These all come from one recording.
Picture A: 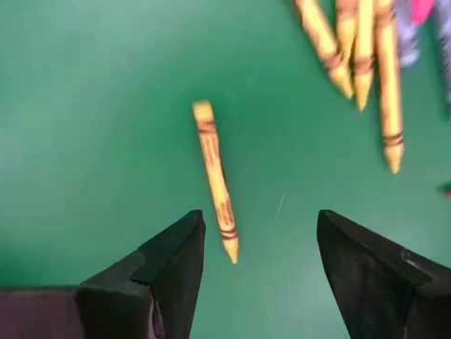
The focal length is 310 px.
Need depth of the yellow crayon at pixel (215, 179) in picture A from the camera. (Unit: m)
About 0.154 metres.
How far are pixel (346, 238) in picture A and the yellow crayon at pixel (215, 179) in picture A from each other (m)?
About 0.083 metres.
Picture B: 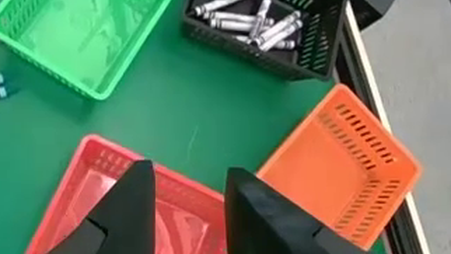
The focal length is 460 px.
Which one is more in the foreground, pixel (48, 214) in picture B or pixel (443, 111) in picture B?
Pixel (48, 214) in picture B.
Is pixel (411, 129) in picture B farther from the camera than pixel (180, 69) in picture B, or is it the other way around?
Pixel (411, 129) in picture B.
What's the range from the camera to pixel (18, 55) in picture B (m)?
About 0.388 metres.
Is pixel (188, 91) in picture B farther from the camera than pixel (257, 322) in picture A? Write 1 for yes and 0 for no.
1
